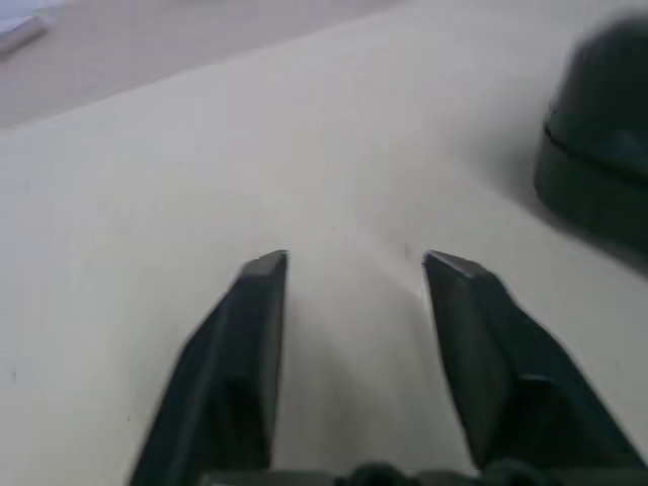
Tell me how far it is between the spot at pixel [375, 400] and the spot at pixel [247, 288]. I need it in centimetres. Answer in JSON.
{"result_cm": 4.3}

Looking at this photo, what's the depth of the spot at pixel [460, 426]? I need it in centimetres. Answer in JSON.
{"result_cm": 8.5}

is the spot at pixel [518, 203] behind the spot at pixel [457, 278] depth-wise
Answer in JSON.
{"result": true}

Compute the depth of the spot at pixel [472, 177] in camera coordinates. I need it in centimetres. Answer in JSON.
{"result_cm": 16.7}

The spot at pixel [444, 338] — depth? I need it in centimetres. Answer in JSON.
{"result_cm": 9.5}

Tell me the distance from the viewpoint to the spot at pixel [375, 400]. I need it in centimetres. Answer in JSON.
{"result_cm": 9.8}

